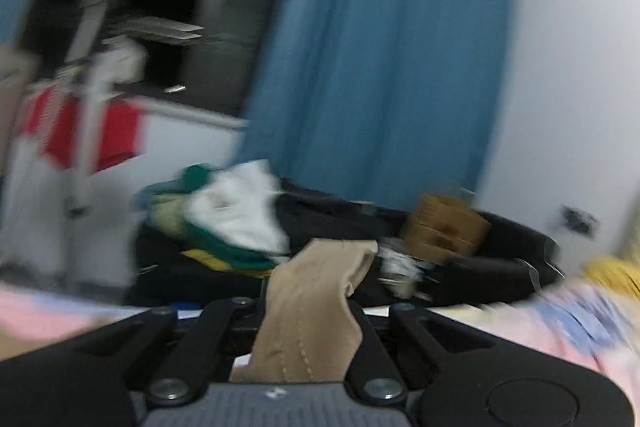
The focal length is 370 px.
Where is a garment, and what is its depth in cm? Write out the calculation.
Pixel: (234, 207)
Edges: (186, 220), (273, 207)
Size in pixels = sqrt((273 - 186)^2 + (220 - 207)^2) = 88 px
Physical size: about 23.8 cm
Depth = focal length * physical size / size in pixels = 370 * 23.8 / 88 = 100.1 cm
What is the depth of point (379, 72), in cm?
143.7
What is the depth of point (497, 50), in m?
1.53
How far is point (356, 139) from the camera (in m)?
1.46
